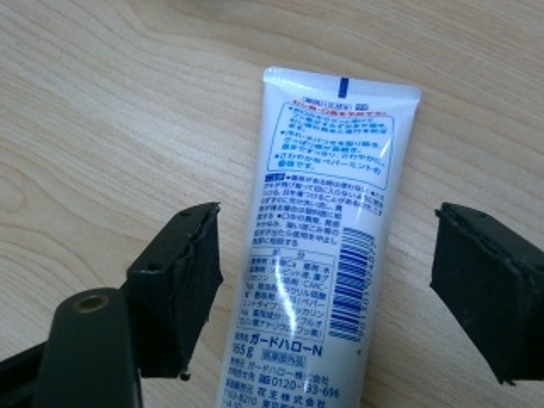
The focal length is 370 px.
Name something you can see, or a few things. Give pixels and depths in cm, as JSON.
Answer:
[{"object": "white toothpaste tube", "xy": [318, 230], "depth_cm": 11.0}]

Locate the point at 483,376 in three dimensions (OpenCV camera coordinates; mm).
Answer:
(71, 58, 119)

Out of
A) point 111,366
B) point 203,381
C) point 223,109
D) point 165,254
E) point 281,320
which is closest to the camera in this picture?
point 111,366

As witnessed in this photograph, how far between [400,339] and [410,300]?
0.014m

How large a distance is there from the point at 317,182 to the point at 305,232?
17 mm

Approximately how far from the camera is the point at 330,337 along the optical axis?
0.098 metres

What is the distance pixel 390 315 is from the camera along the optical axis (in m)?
0.128

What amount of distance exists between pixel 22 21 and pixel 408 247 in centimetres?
20.1

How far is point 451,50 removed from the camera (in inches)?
5.90

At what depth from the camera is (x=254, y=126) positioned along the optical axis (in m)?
0.152

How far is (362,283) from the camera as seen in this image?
0.349 ft

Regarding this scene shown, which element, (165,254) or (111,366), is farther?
(165,254)

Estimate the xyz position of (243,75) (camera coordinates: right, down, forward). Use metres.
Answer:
(-0.012, -0.055, 0.158)

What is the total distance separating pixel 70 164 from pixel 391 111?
131mm

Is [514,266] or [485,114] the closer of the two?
[514,266]

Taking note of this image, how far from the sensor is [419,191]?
0.137 m

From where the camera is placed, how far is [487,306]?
2.88 inches

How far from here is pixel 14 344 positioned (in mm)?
142
